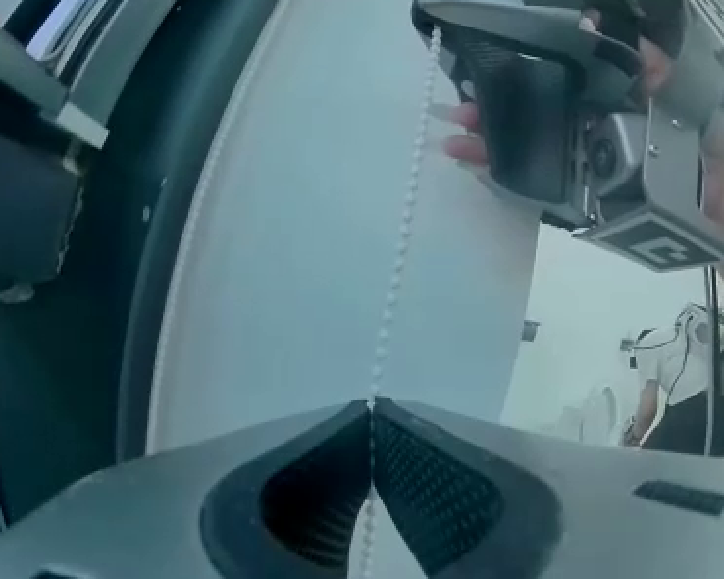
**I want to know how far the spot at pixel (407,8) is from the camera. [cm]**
Approximately 17.2 cm.

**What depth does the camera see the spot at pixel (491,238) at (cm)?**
17.6 cm or so.

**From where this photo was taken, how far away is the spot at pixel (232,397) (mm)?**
The camera is 160 mm from the spot at pixel (232,397).

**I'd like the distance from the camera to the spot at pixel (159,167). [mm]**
About 132 mm from the camera.

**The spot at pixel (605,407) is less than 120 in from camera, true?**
yes

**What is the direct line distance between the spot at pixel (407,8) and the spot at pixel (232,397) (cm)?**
Best guess: 30.3 cm.

